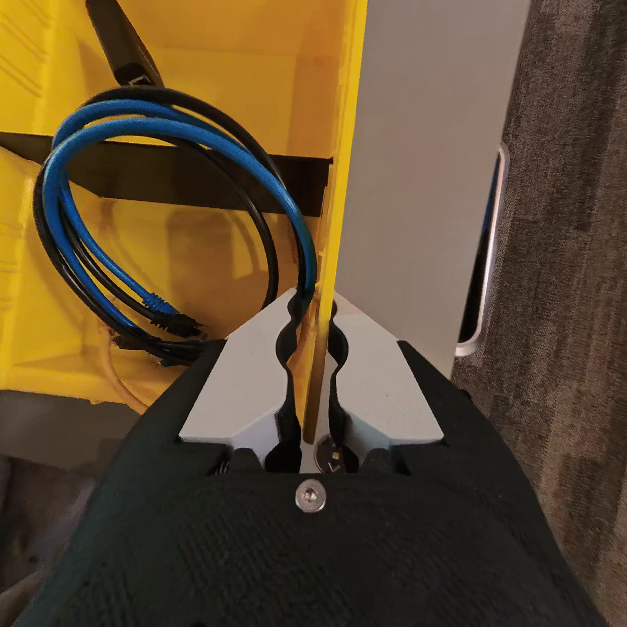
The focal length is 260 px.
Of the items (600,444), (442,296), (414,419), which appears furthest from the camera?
(600,444)

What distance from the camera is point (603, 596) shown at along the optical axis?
82.1 cm

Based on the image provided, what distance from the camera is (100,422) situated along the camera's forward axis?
21.7 cm

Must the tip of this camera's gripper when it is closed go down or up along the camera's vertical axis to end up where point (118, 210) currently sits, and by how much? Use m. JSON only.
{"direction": "up", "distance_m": 0.068}

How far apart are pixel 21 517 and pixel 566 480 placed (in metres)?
1.272

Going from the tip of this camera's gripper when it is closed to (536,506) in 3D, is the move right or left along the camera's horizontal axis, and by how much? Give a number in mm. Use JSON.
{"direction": "right", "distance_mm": 44}

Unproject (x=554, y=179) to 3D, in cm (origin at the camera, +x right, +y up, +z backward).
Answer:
(79.4, 44.2, -86.7)

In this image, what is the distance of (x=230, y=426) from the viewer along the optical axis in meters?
0.067

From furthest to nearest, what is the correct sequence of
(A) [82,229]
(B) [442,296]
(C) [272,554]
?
1. (B) [442,296]
2. (A) [82,229]
3. (C) [272,554]

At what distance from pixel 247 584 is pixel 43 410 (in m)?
0.281

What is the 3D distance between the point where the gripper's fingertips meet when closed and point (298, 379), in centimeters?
5.5

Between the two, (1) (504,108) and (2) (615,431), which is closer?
(1) (504,108)

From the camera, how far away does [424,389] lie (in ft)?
0.251

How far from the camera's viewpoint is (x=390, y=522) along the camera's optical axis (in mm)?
46

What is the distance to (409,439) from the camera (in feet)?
0.209

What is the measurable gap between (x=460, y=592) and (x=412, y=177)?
0.798ft

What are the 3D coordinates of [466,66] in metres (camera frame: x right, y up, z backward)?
(0.128, 0.206, -0.219)

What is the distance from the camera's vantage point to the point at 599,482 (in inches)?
32.80

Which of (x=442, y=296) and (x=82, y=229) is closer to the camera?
(x=82, y=229)

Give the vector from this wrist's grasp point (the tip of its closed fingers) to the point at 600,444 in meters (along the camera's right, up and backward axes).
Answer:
(0.913, -0.429, -0.684)

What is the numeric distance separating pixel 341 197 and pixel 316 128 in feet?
0.455

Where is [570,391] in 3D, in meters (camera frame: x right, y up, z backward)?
(0.826, -0.251, -0.845)

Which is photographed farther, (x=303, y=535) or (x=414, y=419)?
(x=414, y=419)

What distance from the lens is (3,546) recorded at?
0.763 ft

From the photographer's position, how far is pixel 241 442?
64 millimetres

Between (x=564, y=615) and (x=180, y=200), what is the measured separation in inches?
9.93

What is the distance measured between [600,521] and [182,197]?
139.8 centimetres
